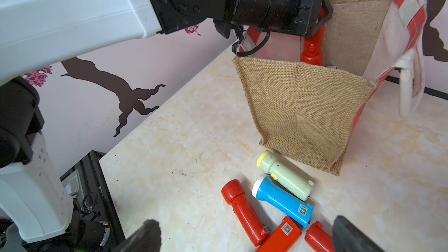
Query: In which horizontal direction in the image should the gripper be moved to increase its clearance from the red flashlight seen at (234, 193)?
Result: Right.
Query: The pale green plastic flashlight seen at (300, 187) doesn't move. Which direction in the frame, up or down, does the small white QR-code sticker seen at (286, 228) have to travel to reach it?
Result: Up.
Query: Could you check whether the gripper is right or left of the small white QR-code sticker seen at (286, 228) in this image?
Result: Left.
